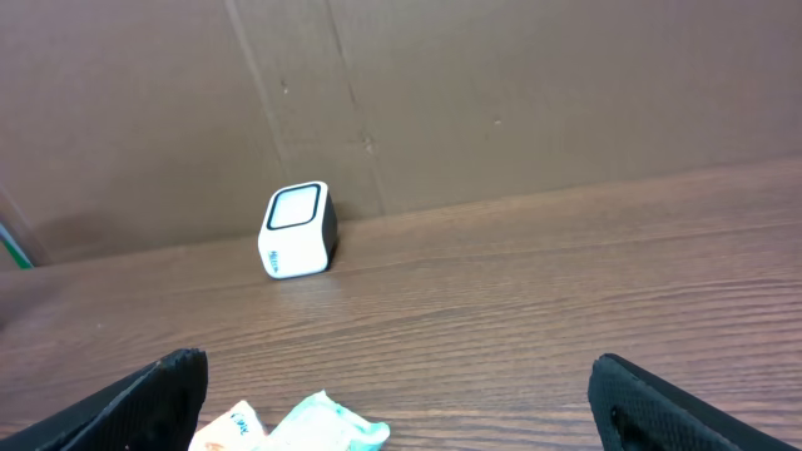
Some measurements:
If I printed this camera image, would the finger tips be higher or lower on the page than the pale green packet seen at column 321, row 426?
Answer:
In the camera image, the finger tips appear higher than the pale green packet seen at column 321, row 426.
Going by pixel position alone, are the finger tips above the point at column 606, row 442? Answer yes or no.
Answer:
Yes.
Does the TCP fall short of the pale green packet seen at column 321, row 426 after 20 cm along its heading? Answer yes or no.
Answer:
No
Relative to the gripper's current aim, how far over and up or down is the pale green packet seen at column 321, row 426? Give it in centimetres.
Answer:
Needs 5.3 cm left and 17.4 cm down to point at the pale green packet seen at column 321, row 426.
